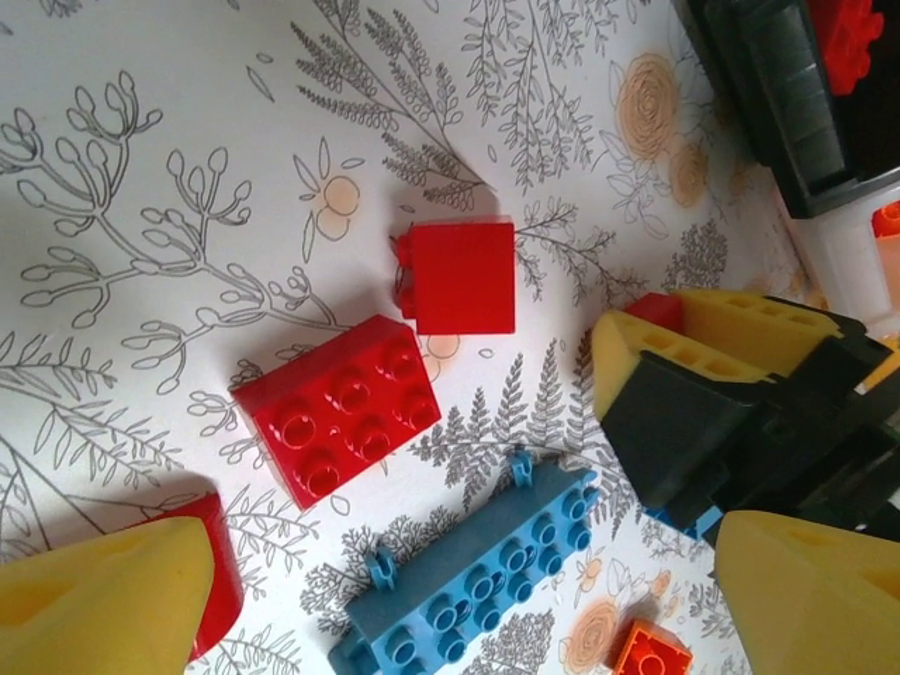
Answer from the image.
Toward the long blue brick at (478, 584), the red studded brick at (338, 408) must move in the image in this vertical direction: down.
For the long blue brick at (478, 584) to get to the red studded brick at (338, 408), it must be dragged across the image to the left.
